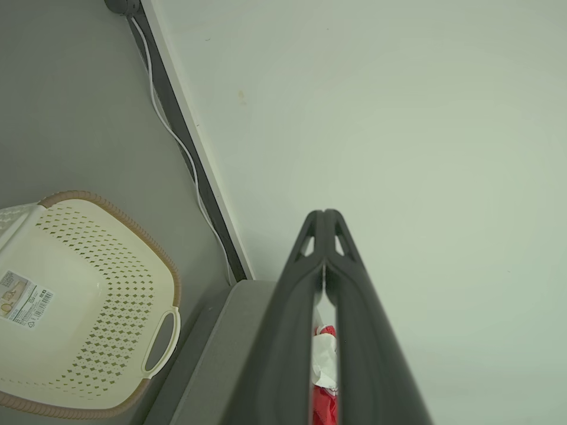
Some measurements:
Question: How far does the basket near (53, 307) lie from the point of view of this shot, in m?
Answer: about 0.440 m

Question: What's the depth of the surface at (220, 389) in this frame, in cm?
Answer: about 53.9 cm

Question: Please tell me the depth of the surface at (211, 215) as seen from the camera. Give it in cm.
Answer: about 80.8 cm

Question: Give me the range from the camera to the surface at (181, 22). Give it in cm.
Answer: about 53.0 cm

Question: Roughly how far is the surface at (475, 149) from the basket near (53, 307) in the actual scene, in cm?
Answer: about 76.9 cm

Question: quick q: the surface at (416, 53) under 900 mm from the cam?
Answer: yes

